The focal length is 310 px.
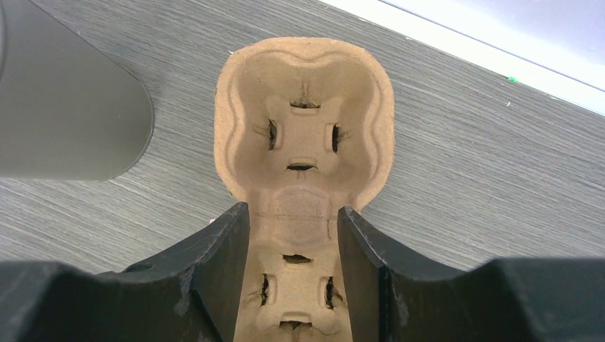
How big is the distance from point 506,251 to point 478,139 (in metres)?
0.10

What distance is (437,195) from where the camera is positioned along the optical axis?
0.26 m

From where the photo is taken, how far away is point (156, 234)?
255 mm

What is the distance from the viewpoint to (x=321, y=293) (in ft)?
0.71

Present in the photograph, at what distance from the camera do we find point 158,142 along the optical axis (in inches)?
10.21

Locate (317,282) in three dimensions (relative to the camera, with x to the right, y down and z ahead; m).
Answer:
(0.013, 0.076, 0.217)

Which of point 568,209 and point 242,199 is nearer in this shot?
point 242,199

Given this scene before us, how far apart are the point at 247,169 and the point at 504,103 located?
9.02 inches

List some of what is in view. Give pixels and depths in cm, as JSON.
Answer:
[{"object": "brown cup carrier", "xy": [305, 107], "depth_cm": 22.6}]

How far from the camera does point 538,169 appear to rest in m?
0.26

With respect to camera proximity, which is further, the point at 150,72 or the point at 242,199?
the point at 150,72

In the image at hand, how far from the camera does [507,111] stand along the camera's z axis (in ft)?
0.86

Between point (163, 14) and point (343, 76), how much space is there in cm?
17.9

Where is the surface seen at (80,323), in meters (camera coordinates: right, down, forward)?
(-0.028, 0.019, 0.039)

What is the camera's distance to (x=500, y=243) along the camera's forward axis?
0.844ft

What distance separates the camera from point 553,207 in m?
0.26

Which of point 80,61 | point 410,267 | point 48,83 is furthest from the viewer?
point 80,61

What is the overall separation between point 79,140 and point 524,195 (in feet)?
1.10
